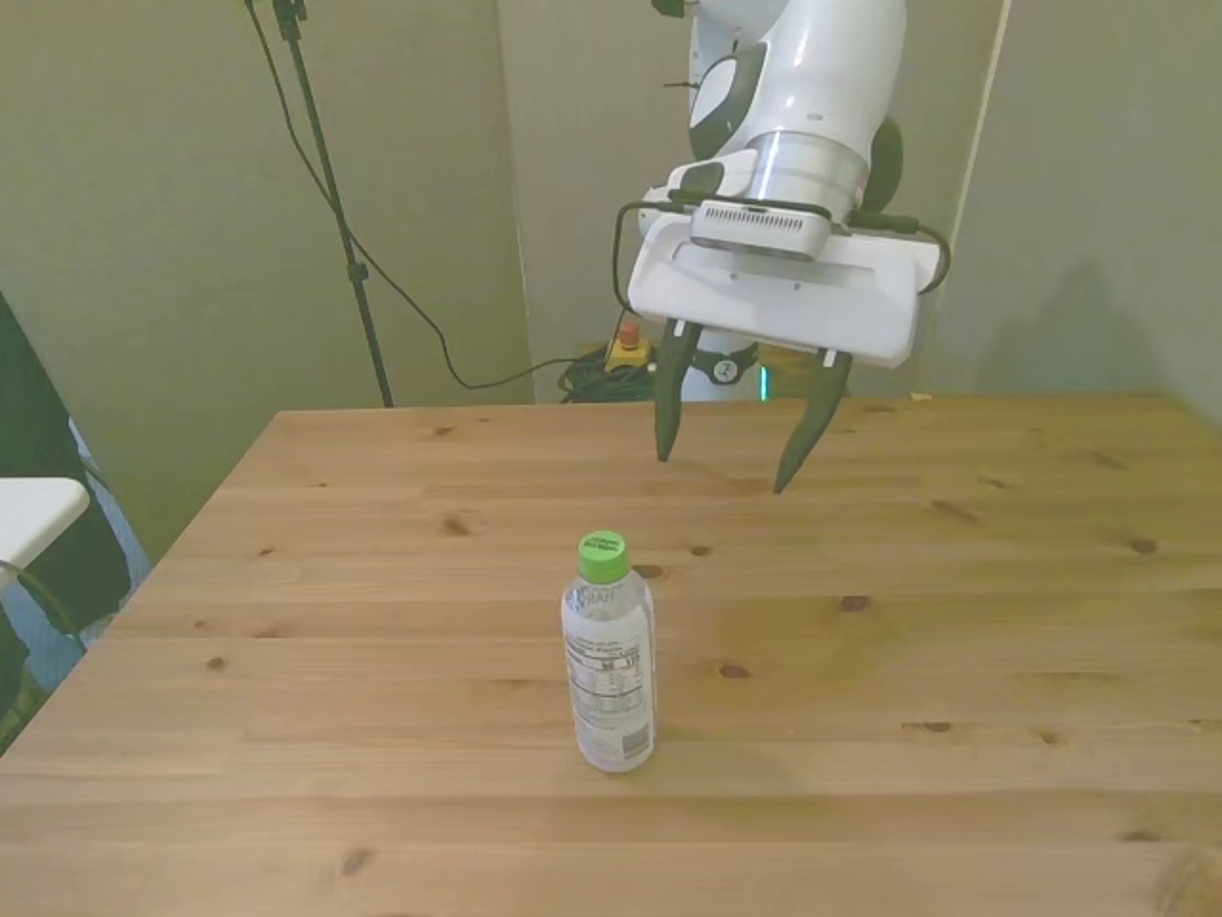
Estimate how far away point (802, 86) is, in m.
0.48
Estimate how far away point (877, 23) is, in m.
0.47
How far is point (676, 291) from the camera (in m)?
0.53
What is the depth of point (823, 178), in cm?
47.3
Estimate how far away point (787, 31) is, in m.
0.49
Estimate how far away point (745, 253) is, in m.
0.51
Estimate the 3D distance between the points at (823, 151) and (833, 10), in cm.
9.1
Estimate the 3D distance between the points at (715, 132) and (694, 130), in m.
0.02
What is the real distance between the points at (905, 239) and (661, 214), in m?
0.17
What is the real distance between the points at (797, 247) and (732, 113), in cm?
11.7
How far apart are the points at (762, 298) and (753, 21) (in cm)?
34.9
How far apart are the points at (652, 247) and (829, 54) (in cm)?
16.4
